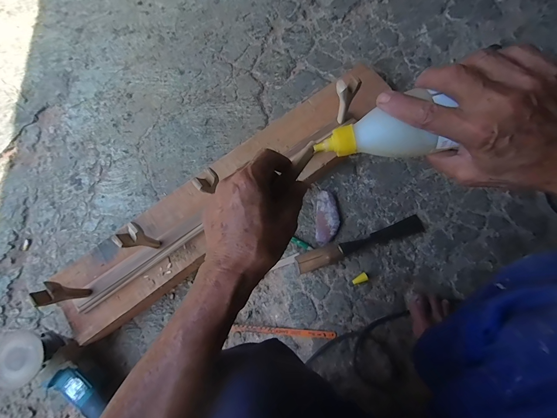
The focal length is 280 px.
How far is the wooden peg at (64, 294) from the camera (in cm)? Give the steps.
Opposite edges: (31, 301), (91, 289)
Physical size ≈ 10.1 cm
Size in the image = √((91 - 31)² + (301 - 289)²) = 61 px
Depth = focal length · physical size / size in the image = 280 · 10.1 / 61 = 46.4 cm
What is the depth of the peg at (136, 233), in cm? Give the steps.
Opposite edges: (113, 241), (161, 242)
Physical size ≈ 8.3 cm
Size in the image = √((161 - 113)² + (242 - 241)²) = 48 px
Depth = focal length · physical size / size in the image = 280 · 8.3 / 48 = 48.4 cm
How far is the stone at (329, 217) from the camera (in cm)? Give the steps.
Opposite edges: (324, 190), (323, 245)
Physical size ≈ 12.3 cm
Size in the image = √((324 - 323)² + (245 - 190)²) = 55 px
Depth = focal length · physical size / size in the image = 280 · 12.3 / 55 = 62.6 cm
